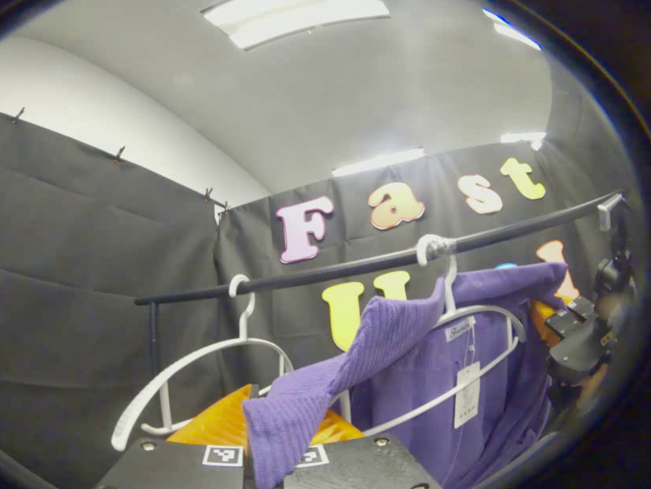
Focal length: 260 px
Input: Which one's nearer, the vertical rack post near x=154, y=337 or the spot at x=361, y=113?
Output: The vertical rack post near x=154, y=337, by the look of it.
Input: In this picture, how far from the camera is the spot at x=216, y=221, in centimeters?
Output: About 135.9 cm.
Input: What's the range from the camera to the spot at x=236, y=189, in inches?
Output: 83.4 in from the camera.
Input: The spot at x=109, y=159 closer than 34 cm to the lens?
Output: no
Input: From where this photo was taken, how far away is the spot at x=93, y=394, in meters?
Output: 0.418 m or so.
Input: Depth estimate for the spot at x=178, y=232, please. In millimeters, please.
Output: 1067 mm, roughly.
